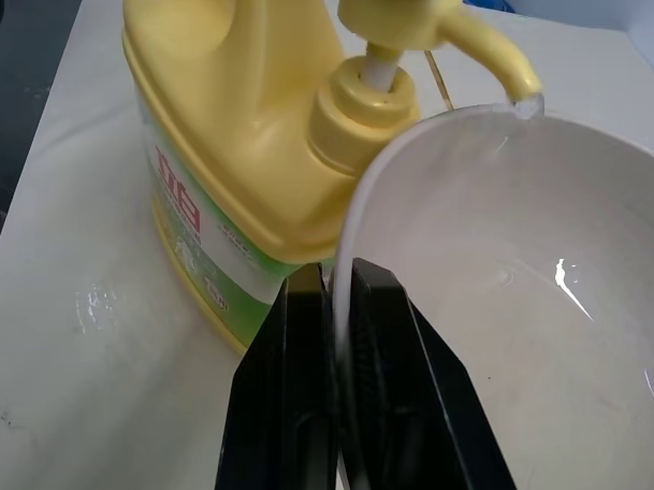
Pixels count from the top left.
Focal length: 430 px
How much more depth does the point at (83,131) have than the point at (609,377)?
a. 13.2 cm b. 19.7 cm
a.
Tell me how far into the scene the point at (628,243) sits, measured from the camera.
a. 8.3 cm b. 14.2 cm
b.
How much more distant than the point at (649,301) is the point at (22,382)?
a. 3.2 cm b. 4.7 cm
b.
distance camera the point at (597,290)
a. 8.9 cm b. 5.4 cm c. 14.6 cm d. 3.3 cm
c.
